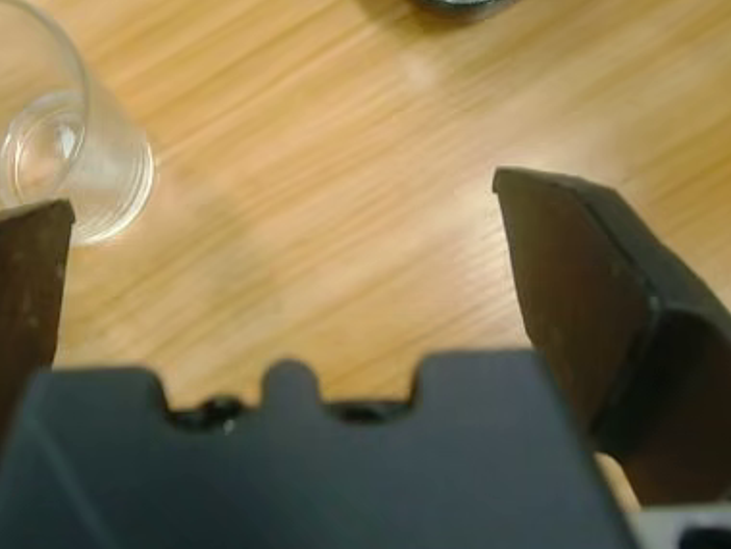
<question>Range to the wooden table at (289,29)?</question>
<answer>The distance between the lens and the wooden table at (289,29) is 24.0 cm.</answer>
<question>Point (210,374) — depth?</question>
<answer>The estimated depth of point (210,374) from the camera is 23.3 cm.</answer>
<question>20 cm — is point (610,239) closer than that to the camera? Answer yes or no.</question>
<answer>yes</answer>
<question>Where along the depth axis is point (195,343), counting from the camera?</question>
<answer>Seen from the camera, point (195,343) lies at a depth of 23.3 cm.</answer>
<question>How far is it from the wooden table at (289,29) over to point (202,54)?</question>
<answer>The segment joining the wooden table at (289,29) and point (202,54) has a length of 3.9 cm.</answer>
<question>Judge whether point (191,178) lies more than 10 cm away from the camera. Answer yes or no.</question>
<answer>yes</answer>
